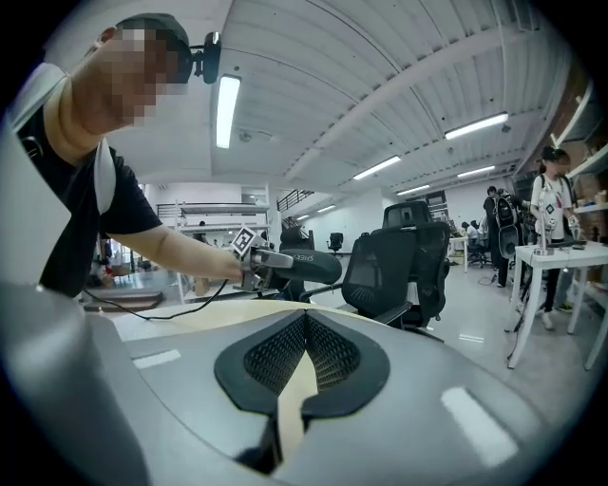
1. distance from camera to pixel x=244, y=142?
around 224.3 cm
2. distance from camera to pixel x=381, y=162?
around 262.8 cm
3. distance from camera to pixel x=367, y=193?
around 491.8 cm
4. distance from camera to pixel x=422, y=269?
around 77.5 cm
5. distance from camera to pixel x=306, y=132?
around 220.0 cm
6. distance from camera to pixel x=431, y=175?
around 362.8 cm
